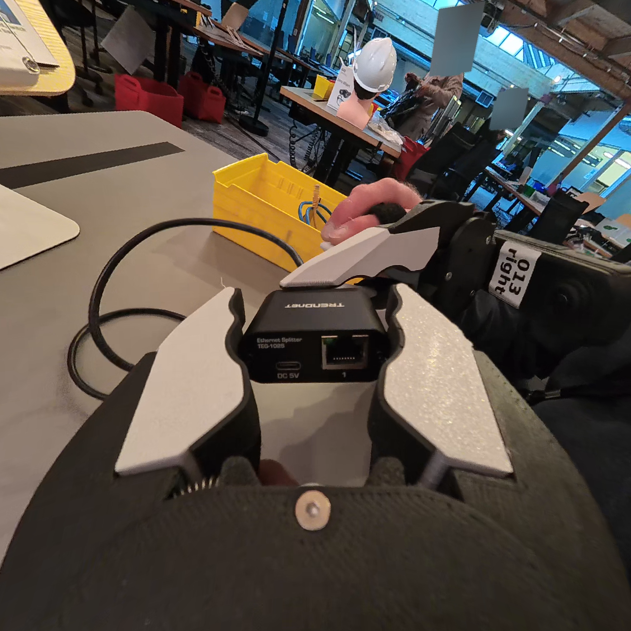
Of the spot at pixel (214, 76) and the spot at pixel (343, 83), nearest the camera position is the spot at pixel (343, 83).
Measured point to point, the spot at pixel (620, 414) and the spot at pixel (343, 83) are two hundred six centimetres apart.
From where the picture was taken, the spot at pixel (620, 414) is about twenty-five centimetres away.
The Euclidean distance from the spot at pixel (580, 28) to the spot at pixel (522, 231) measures four hundred two centimetres.
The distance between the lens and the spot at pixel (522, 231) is three hundred seventy-seven centimetres.
